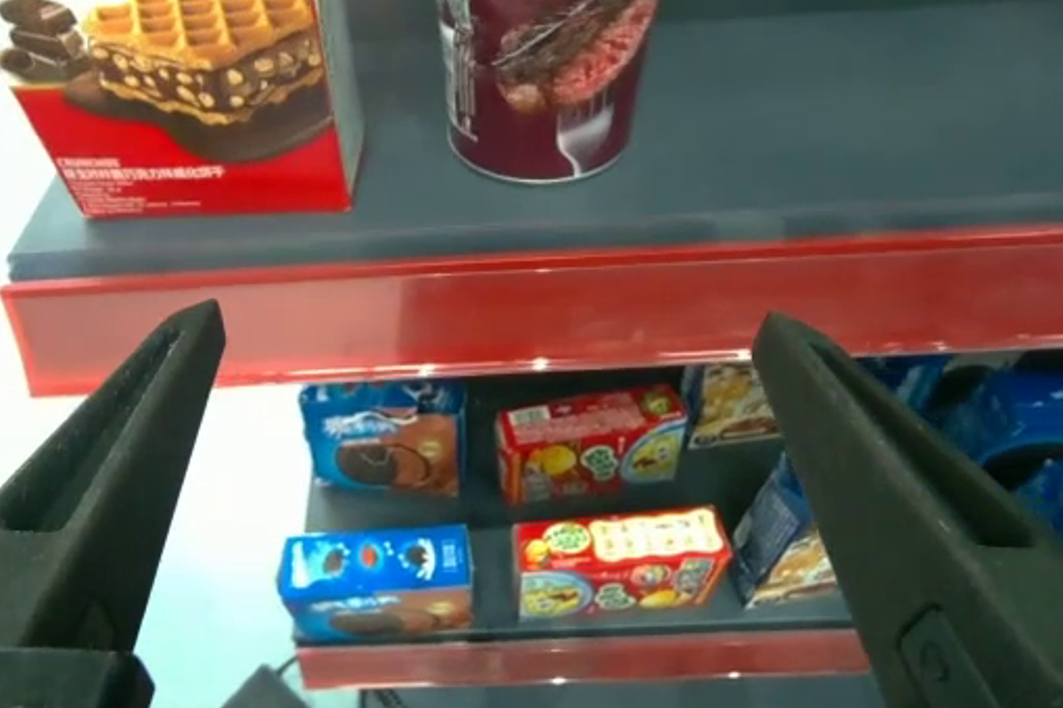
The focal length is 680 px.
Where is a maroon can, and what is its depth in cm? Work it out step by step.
Location: (550, 82)
Edge pixels: (447, 83), (635, 83)
Size in the image = 635 - 447 = 188 px
True size ~ 6.2 cm
Distance = focal length * true size / size in the image = 680 * 6.2 / 188 = 22.4 cm
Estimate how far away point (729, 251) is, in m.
0.217
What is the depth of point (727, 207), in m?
0.221
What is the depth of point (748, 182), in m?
0.228
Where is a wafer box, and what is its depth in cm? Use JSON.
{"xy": [184, 90], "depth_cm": 20.3}
